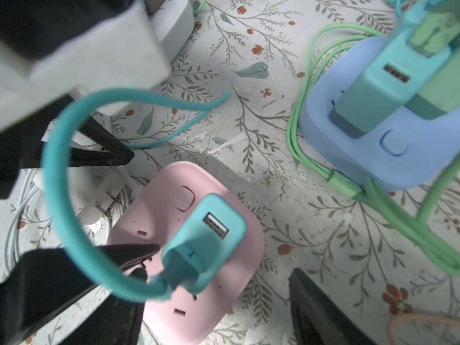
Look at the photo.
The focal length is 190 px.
**Question:** To put the pink socket at (208, 298) where the blue socket at (399, 150) is, should it go right or left in the photo?
**Answer:** right

**Question:** compared to the teal plug at (208, 236), is the blue socket at (399, 150) farther from or closer to the camera?
**Answer:** farther

**Question:** Compared with the teal plug at (208, 236), is the blue socket at (399, 150) further right or left in the photo?
**Answer:** right

**Question:** Approaching the pink socket at (208, 298): gripper up or down in frame?
**Answer:** down

**Question:** Which way in the image, up or down, should the robot move the blue socket at (399, 150) to put it at the pink socket at (208, 298)?
**Answer:** down

**Question:** If the robot picked up the blue socket at (399, 150) and carried it over to the teal plug at (208, 236), would it move up or down in the image?
**Answer:** down

